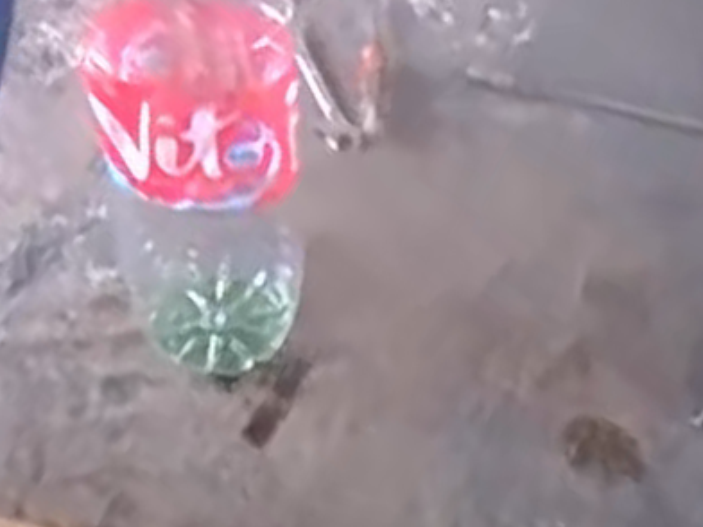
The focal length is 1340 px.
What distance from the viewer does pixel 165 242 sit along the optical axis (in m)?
0.723

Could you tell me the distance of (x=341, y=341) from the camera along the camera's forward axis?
2.300ft

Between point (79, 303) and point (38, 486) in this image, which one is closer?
point (38, 486)

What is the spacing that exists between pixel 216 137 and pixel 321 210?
0.189 m

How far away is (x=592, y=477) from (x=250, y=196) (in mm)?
218

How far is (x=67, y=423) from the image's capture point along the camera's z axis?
0.674 meters

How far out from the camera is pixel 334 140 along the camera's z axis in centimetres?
79.9

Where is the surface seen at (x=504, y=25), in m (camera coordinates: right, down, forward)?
(0.100, -0.156, 0.870)

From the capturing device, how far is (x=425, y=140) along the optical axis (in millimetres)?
809

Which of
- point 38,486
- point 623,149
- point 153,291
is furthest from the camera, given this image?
point 623,149

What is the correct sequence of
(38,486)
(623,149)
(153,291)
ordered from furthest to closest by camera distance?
(623,149) → (153,291) → (38,486)

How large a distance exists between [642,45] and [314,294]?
12.46 inches

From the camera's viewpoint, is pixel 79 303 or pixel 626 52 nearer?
pixel 79 303

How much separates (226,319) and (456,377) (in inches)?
4.85

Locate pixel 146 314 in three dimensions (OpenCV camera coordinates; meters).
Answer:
(-0.106, 0.026, 0.706)

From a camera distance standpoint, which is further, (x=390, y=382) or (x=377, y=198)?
(x=377, y=198)

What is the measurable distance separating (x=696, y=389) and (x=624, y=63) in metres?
0.264

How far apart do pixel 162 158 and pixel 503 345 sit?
0.218 meters

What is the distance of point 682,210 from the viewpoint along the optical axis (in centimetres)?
77.1

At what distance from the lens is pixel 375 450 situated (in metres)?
0.655

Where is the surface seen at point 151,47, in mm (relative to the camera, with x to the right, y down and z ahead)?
(-90, -98, 617)

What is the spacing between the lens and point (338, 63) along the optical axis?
83.5cm

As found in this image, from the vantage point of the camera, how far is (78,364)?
697mm
